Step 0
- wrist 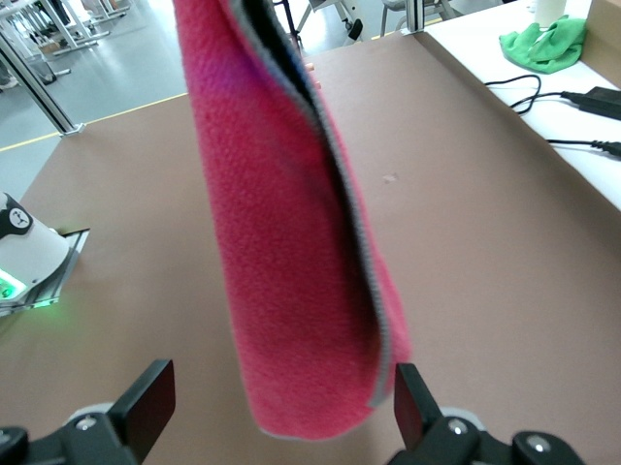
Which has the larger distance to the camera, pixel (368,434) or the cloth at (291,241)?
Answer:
pixel (368,434)
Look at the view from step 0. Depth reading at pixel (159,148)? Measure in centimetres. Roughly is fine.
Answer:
98
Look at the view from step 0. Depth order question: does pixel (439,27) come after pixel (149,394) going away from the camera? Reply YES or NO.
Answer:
YES
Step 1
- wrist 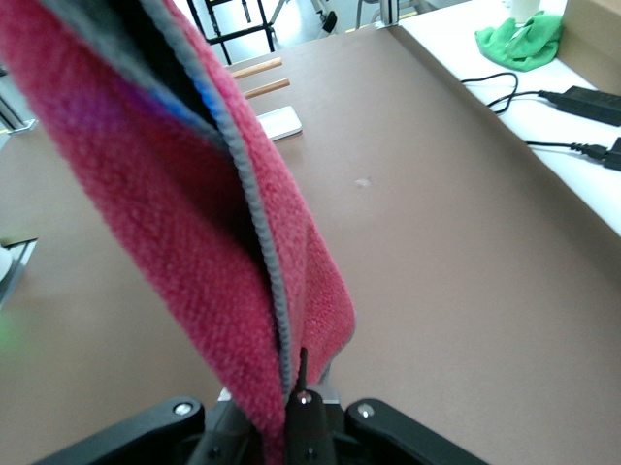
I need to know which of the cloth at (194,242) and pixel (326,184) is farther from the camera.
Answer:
pixel (326,184)
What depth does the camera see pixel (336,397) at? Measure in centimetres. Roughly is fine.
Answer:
13
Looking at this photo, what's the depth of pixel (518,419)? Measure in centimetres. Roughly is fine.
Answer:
37
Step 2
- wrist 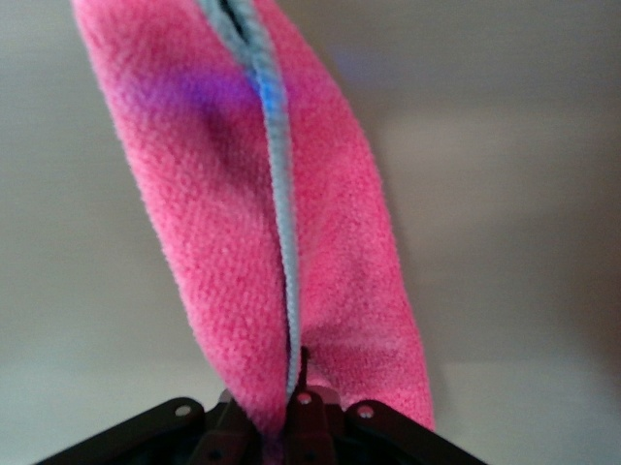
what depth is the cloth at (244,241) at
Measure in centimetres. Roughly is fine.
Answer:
10
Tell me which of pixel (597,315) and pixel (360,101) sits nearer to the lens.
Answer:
pixel (360,101)
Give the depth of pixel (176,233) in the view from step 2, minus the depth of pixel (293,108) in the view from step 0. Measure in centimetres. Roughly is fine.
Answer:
-4
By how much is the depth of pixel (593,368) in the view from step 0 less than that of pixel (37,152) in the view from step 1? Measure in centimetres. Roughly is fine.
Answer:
56
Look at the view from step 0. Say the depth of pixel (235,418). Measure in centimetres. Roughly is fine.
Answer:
46
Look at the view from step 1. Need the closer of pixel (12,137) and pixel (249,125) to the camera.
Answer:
pixel (249,125)
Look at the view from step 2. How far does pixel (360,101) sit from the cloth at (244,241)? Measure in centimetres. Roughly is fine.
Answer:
5
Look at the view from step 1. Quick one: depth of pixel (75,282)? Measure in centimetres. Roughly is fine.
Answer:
62
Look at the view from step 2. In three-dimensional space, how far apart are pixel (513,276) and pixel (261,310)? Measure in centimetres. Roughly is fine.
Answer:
10
